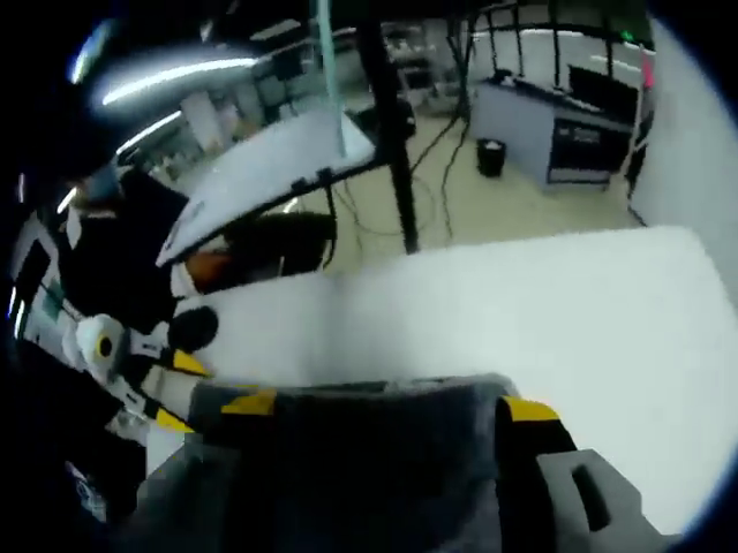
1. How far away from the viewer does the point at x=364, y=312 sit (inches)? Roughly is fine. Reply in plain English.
Measured from the camera, the point at x=364, y=312 is 10 in away.
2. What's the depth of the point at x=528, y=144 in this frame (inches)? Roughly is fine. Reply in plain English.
The point at x=528, y=144 is at a depth of 55 in.
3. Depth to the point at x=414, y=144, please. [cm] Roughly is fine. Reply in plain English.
From where the picture was taken, the point at x=414, y=144 is about 237 cm away.
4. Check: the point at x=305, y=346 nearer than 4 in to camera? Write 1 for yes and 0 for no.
0
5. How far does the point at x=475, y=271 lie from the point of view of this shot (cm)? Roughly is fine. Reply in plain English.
The distance from the camera to the point at x=475, y=271 is 26 cm.
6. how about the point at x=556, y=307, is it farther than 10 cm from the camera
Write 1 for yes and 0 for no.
1
